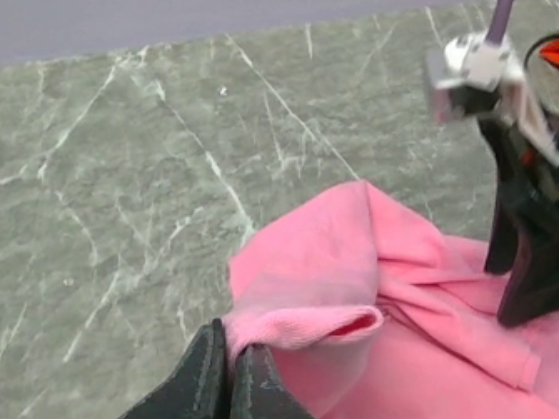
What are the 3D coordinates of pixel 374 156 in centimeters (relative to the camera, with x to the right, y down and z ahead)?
(8.5, -4.7, 59.7)

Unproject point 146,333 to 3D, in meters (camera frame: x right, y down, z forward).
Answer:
(-0.094, 0.087, 0.451)

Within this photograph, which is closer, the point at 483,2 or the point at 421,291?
the point at 421,291

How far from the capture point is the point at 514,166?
34.9cm

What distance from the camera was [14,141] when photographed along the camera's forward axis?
565 millimetres

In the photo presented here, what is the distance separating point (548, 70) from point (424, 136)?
19.3 cm

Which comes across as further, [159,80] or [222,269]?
[159,80]

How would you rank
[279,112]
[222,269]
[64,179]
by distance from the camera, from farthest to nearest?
[279,112] > [64,179] > [222,269]

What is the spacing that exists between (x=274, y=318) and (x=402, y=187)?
45.0 centimetres

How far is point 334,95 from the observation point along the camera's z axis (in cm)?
64.9

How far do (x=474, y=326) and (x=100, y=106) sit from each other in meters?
0.384

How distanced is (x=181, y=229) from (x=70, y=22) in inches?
10.15

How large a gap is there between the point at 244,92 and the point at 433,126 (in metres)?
0.183

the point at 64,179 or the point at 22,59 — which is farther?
the point at 22,59

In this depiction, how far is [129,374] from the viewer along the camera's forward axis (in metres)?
0.429

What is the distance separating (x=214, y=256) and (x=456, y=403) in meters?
0.207

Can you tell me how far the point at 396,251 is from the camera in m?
0.493

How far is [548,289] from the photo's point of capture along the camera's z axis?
0.388 m

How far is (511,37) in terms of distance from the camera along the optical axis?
0.752 meters

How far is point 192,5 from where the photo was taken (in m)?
0.671

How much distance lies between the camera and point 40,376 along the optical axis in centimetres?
42.1

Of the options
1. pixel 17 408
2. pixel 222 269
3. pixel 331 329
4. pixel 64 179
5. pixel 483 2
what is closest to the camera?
pixel 331 329

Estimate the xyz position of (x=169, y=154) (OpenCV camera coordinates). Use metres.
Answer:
(-0.096, -0.047, 0.573)
